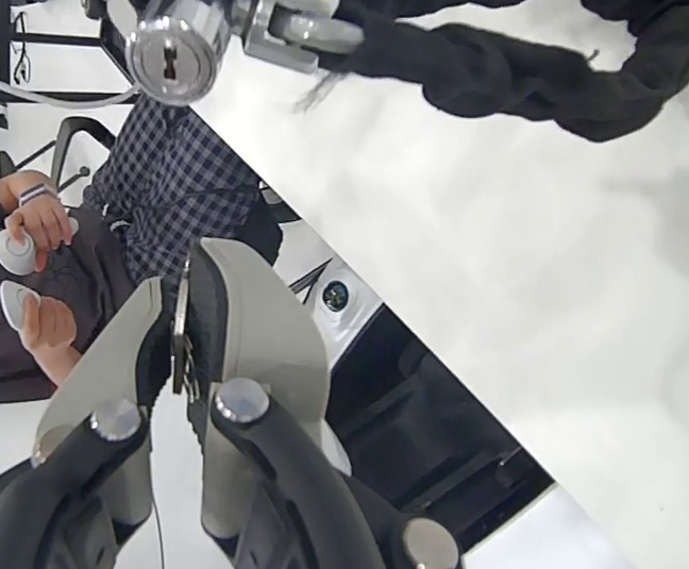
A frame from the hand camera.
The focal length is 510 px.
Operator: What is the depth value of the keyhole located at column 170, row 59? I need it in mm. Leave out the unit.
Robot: 94
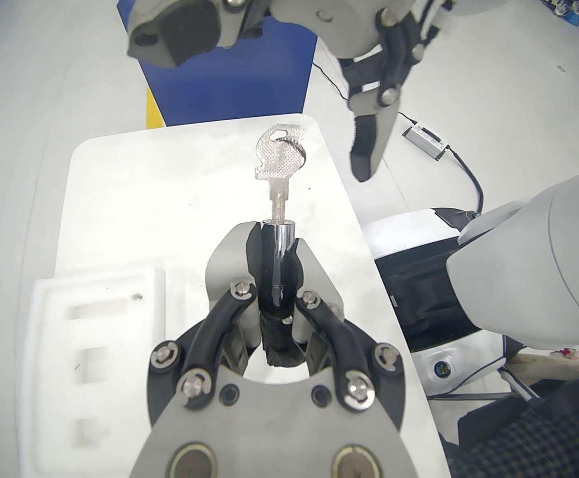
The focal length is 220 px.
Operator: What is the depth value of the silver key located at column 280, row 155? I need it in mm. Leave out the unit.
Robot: 109
